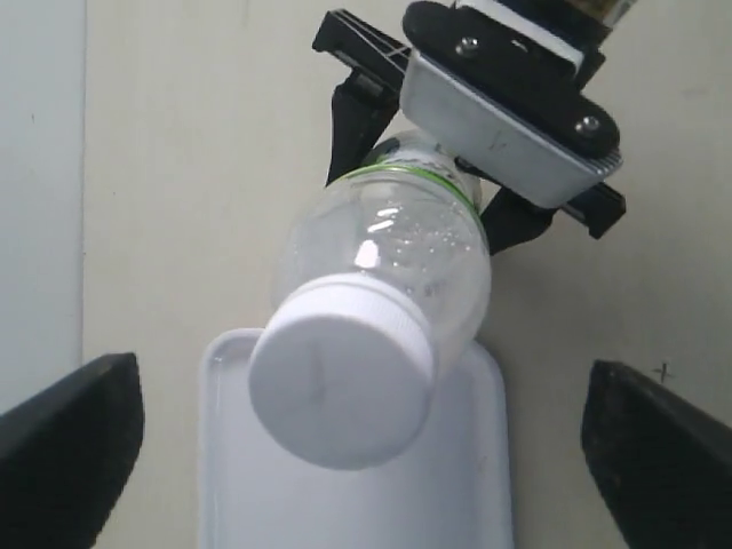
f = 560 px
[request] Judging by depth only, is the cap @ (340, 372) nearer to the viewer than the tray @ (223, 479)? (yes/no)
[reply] yes
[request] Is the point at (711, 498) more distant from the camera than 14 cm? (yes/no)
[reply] no
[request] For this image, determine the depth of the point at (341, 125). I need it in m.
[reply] 0.270 m
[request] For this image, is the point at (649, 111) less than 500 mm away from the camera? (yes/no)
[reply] yes
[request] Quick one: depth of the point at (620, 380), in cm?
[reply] 10.7 cm
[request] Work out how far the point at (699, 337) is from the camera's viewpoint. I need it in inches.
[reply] 11.3 in
